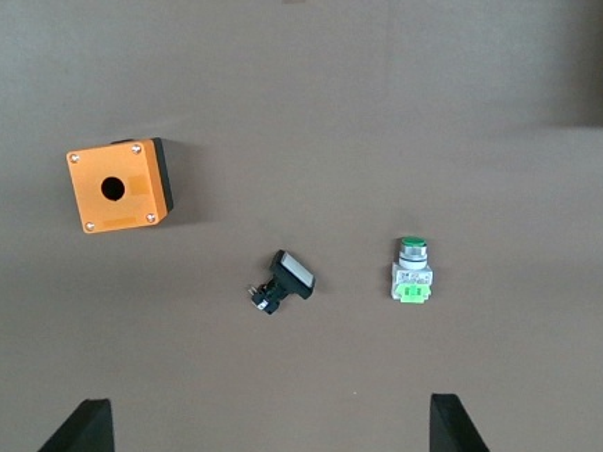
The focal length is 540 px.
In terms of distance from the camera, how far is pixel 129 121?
534 mm

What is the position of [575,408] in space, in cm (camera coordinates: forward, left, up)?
(61.3, -31.4, -20.8)

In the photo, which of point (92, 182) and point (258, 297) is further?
point (258, 297)

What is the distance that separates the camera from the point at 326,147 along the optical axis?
54.1cm

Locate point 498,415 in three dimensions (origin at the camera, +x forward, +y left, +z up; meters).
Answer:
(0.615, -0.225, -0.216)

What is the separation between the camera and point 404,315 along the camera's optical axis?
1.922 ft

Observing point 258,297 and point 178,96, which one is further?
point 258,297

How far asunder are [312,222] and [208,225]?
10.8 centimetres

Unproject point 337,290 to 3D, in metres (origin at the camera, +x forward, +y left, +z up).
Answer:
(0.579, -0.039, -0.069)

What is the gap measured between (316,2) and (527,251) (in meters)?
0.337

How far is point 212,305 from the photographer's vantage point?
583 mm

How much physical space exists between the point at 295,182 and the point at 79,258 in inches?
9.54

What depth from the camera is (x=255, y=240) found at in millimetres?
565

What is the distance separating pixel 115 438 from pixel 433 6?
1.900 feet

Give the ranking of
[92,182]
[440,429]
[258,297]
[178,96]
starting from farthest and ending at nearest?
[258,297] > [178,96] > [92,182] > [440,429]

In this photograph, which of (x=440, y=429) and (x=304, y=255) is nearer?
(x=440, y=429)

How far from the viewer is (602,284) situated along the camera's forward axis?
22.71 inches

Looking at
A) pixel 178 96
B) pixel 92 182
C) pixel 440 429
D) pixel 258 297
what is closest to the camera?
pixel 440 429

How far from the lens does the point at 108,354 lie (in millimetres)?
597

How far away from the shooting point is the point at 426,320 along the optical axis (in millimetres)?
587

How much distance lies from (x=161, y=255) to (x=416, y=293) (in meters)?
0.268

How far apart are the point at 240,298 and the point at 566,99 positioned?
0.393m

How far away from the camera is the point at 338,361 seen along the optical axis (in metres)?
0.599
